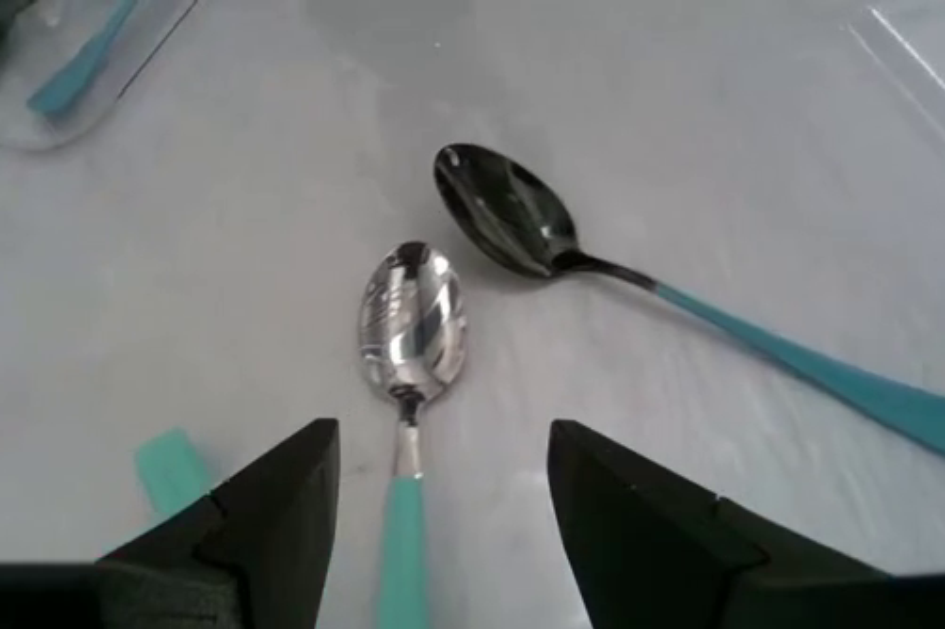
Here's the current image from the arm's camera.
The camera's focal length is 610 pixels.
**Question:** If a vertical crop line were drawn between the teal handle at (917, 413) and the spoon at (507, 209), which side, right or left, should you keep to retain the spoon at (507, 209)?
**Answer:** Left

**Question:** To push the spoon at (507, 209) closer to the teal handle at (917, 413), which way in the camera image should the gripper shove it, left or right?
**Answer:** Right

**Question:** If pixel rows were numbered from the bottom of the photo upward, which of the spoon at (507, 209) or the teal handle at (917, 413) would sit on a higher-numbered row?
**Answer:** The spoon

